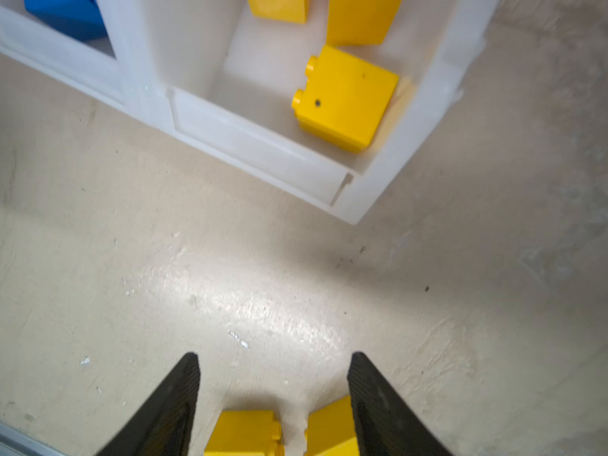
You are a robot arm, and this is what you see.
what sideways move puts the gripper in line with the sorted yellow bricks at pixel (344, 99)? Probably 3.5 centimetres right.
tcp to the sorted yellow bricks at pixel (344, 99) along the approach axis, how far 7.2 centimetres in the pointing direction.
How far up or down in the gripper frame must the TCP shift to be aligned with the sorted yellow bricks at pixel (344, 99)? Offset is 8.2 centimetres up.
